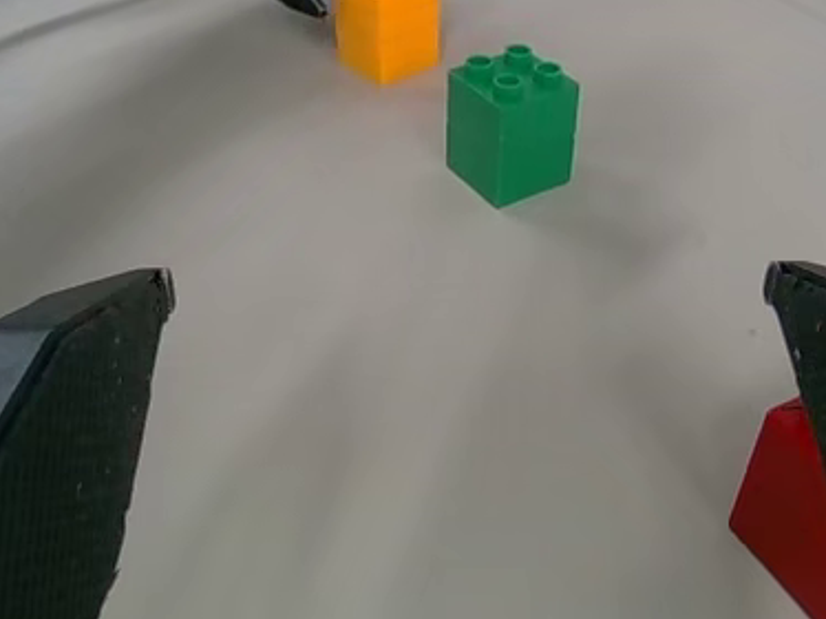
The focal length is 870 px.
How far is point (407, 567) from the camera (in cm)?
18.2
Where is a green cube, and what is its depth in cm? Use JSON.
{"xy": [513, 105], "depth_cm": 27.0}
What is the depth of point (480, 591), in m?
0.18
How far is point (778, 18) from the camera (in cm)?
41.4
